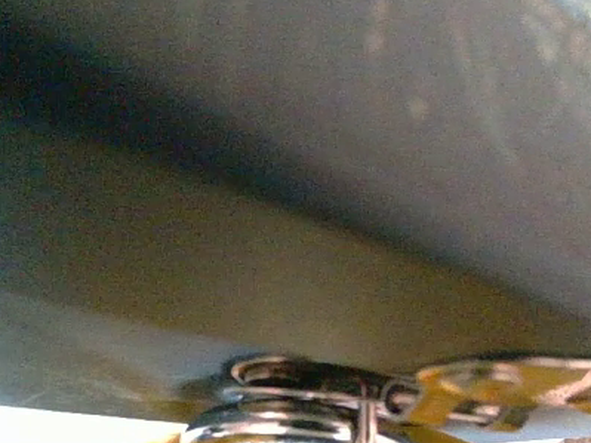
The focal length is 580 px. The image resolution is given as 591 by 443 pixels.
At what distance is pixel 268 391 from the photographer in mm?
64

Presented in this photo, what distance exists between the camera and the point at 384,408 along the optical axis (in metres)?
0.070

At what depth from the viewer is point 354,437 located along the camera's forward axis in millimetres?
64

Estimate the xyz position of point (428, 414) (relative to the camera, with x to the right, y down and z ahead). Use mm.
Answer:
(18, 26, 77)

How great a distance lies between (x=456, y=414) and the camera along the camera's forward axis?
0.254 feet

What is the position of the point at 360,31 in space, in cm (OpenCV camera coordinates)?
(0.5, -1.5, 4.6)

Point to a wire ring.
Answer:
[362, 430]

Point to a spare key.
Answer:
(539, 380)

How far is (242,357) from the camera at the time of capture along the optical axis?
0.061m

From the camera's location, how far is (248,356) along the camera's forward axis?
0.201ft

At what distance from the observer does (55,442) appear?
27.4 centimetres

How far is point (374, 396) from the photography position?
68mm
